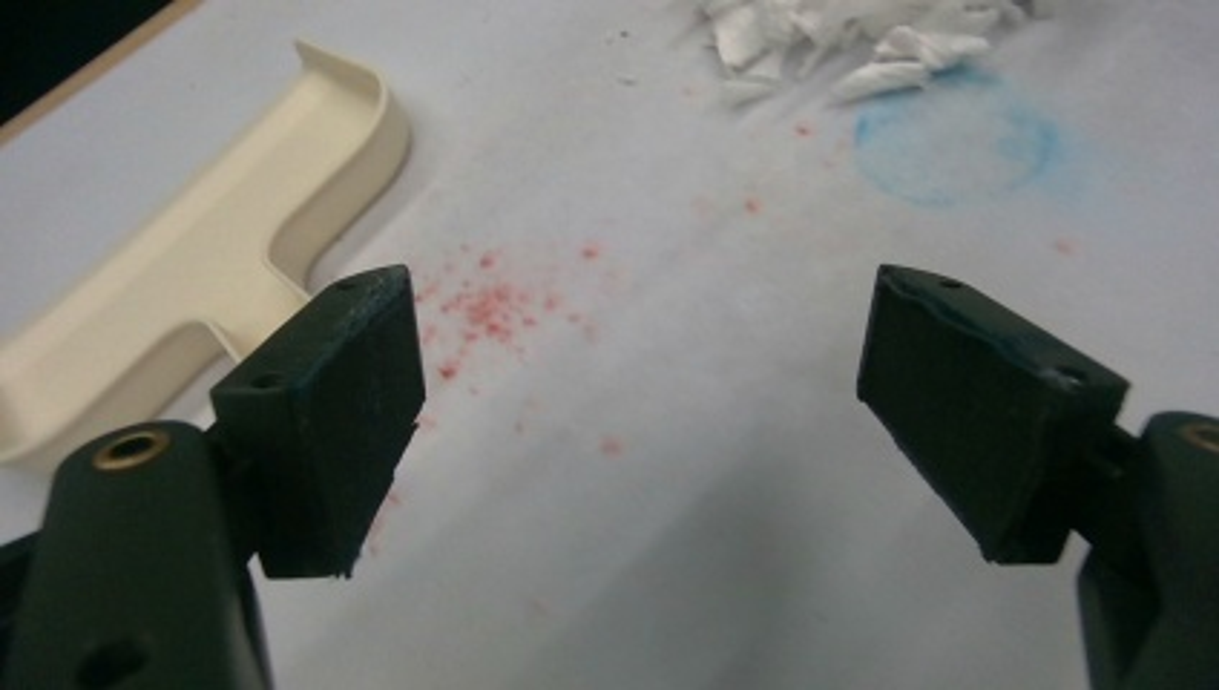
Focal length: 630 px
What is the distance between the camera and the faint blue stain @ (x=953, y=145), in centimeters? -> 15.9
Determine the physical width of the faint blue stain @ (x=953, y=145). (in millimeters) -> 44
